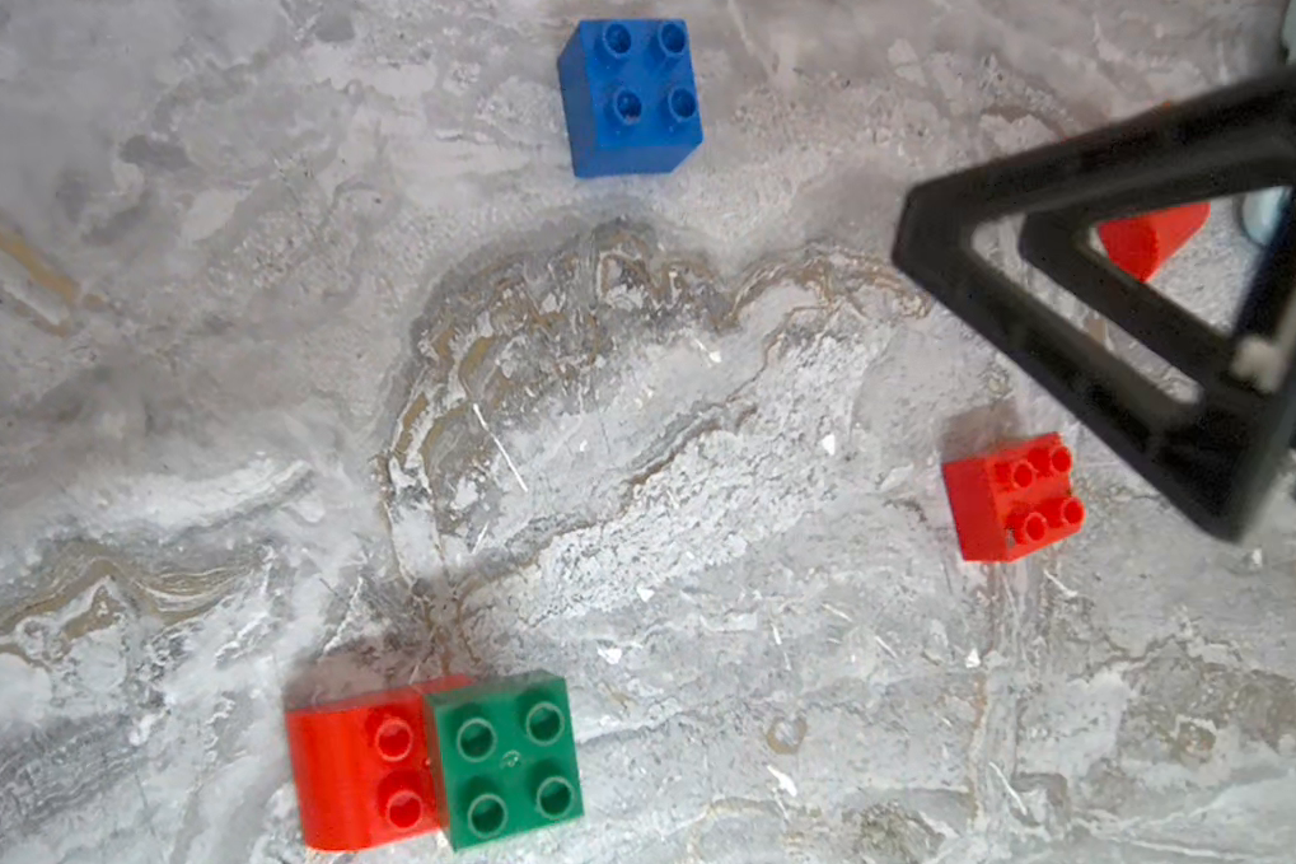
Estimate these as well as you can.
So how far is the small red brick at (1015, 494) from the dark green brick at (508, 757)? A rough figure will do.
18 cm or so.
What's the actual width across the small red brick at (1015, 494)? A rough figure will do.
Probably around 4 cm.
What is the distance between the camera and the small red brick at (1015, 494)? A rough figure will do.
The camera is 27 cm from the small red brick at (1015, 494).
